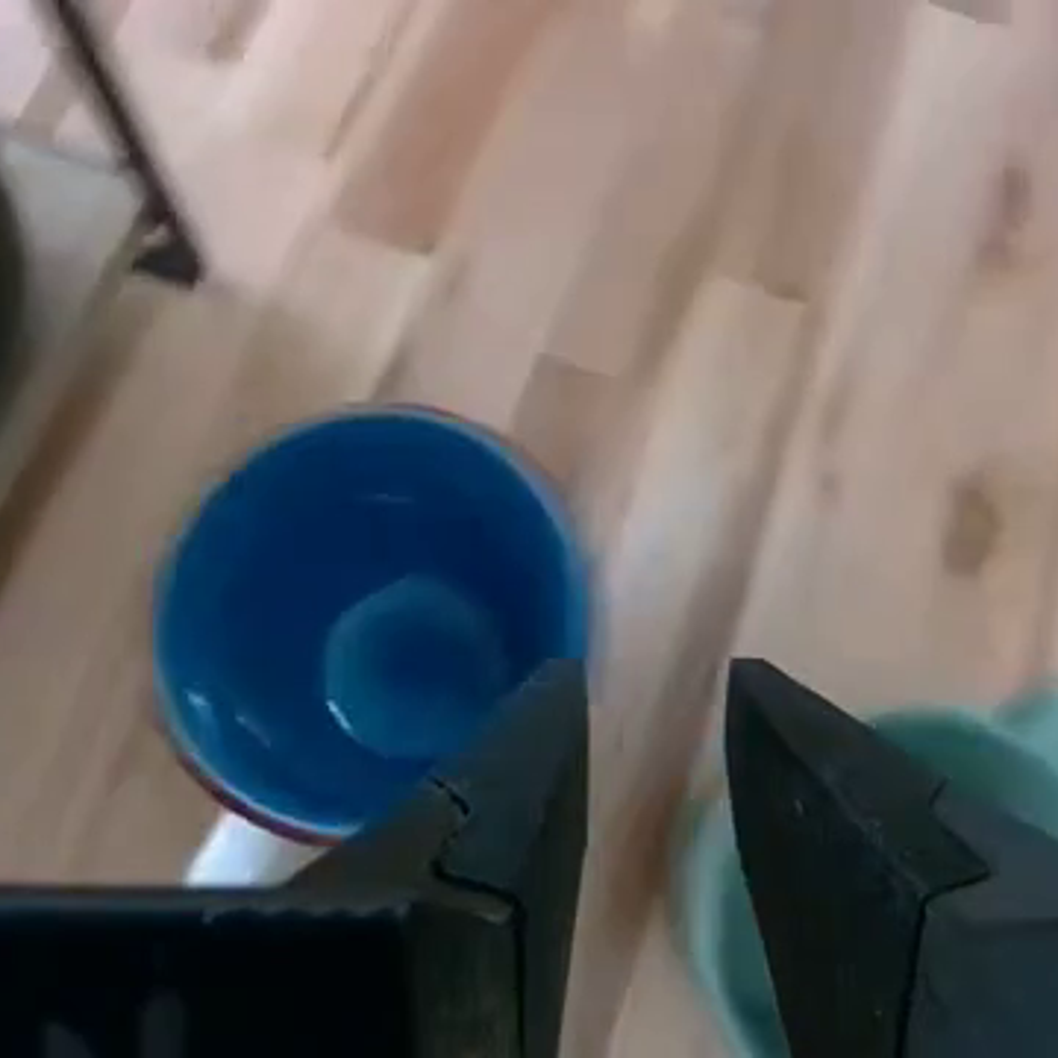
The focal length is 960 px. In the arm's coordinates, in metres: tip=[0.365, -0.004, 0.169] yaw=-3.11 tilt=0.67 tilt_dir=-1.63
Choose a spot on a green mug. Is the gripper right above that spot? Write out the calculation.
Green mug: pixel (994, 768)
Spot straight below the gripper: (579, 793)
Offset right in the picture ~ 0.087 m
Offset up in the picture ~ 0.001 m
Picture right, in the arm's axes = (cos(yaw), sin(yaw)) = (cos(-3.11), sin(-3.11)) = (-1.000, -0.032)
Picture up, in the arm's axes = (-sin(yaw), cos(yaw)) = (0.032, -1.000)
Move = offset right * picture right + offset up * picture up = 0.087 * (-1.000, -0.032) + 0.001 * (0.032, -1.000) = (-0.087, -0.004) m
Goal = tip + move = (0.365, -0.004) + (-0.087, -0.004) = (0.278, -0.008) m
Length of the move = sqrt((-0.087)**2 + (-0.004)**2) = 0.087 m
Lined up (within 0.02 m)? 0.087 >= 0.02, so no
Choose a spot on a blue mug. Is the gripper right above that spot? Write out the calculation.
Blue mug: pixel (371, 612)
Spot straight below the gripper: (579, 793)
Offset right in the picture ~ -0.060 m
Offset up in the picture ~ 0.050 m
Picture right, in the arm's axes = (cos(yaw), sin(yaw)) = (cos(-3.11), sin(-3.11)) = (-1.000, -0.032)
Picture up, in the arm's axes = (-sin(yaw), cos(yaw)) = (0.032, -1.000)
Move = offset right * picture right + offset up * picture up = -0.060 * (-1.000, -0.032) + 0.050 * (0.032, -1.000) = (0.062, -0.048) m
Goal = tip + move = (0.365, -0.004) + (0.062, -0.048) = (0.427, -0.052) m
Length of the move = sqrt(0.062**2 + (-0.048)**2) = 0.078 m
Lined up (within 0.02 m)? 0.078 >= 0.02, so no
